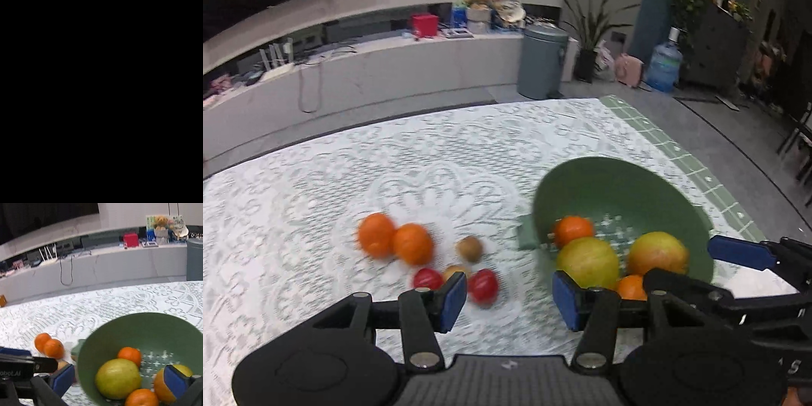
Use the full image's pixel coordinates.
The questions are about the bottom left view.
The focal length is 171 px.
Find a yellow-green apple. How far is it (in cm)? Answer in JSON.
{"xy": [117, 378], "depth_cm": 23.4}
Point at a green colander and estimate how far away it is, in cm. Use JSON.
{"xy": [144, 327], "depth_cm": 31.4}
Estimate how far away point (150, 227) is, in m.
1.496
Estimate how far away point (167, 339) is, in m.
0.307
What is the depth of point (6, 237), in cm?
140.1
